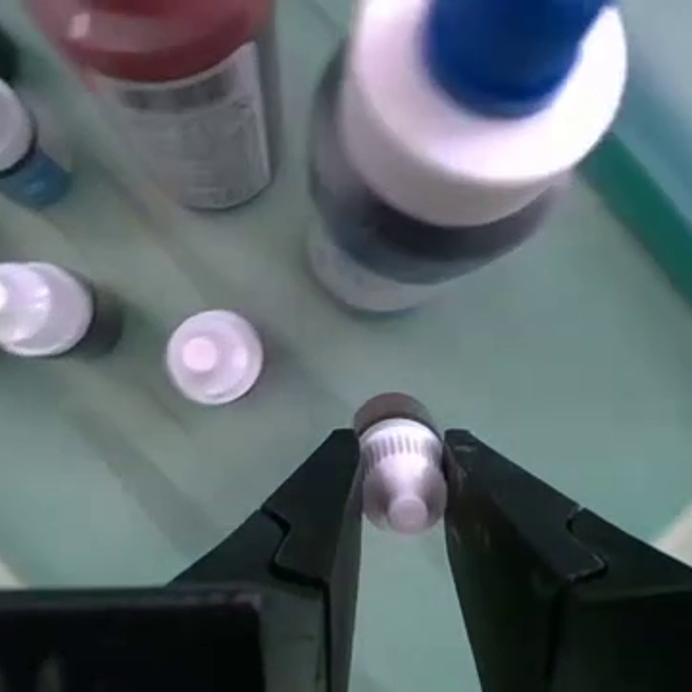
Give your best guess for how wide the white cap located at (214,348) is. 18mm
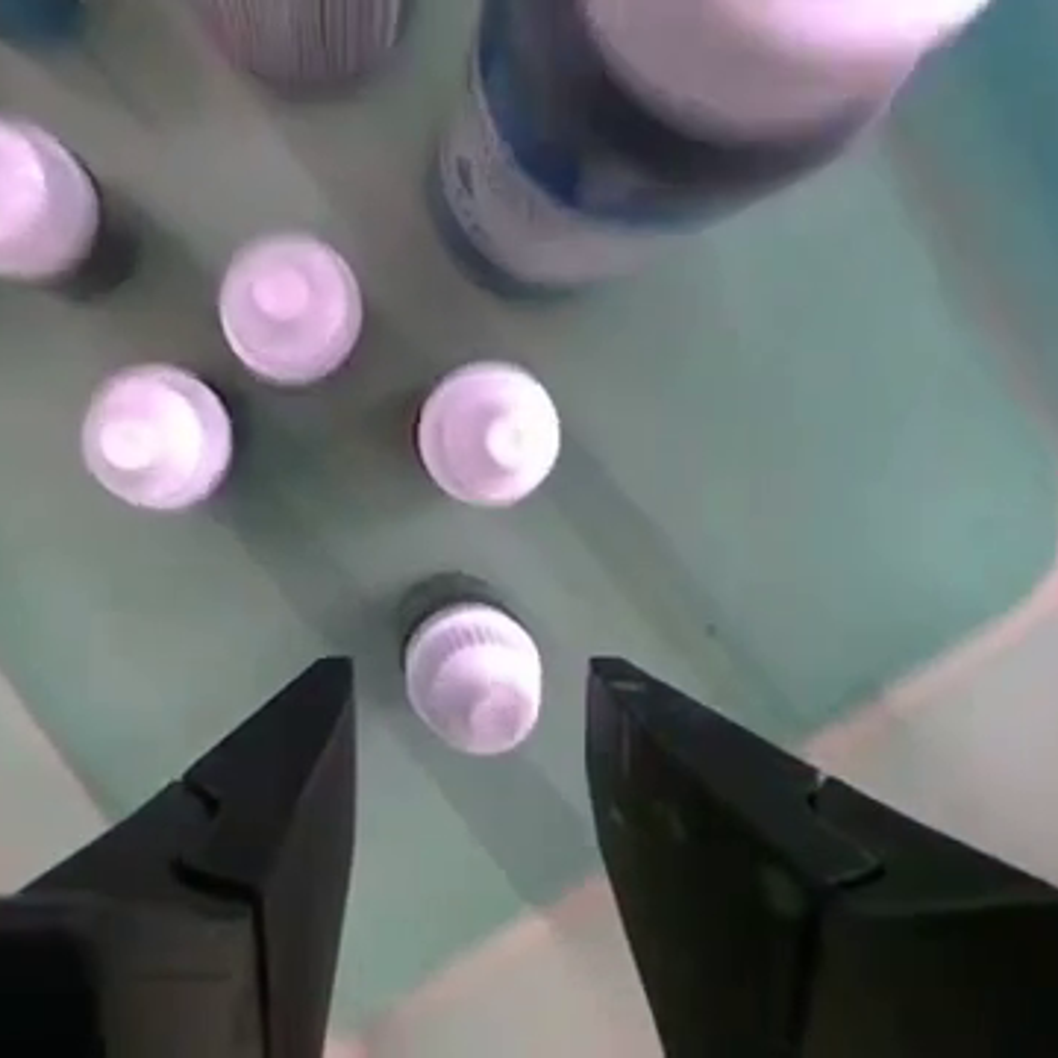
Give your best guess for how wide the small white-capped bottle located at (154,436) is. 18mm
